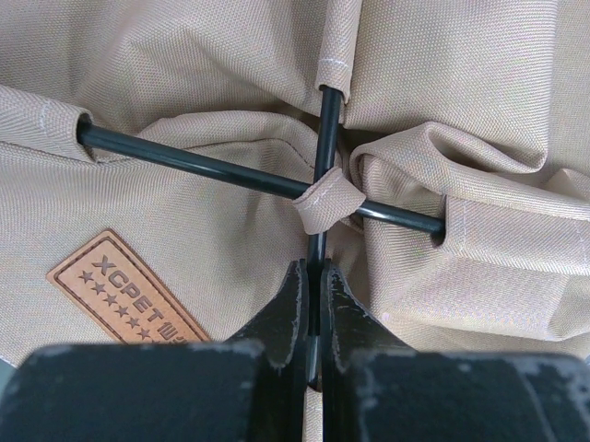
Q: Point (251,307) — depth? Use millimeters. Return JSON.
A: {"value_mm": 167}
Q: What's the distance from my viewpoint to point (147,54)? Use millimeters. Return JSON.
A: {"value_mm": 136}
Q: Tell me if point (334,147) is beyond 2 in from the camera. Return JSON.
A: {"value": true}
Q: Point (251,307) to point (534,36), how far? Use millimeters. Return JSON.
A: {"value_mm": 142}
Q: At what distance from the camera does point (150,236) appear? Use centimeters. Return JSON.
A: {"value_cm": 15.3}
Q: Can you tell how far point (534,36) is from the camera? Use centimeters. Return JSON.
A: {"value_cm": 12.3}
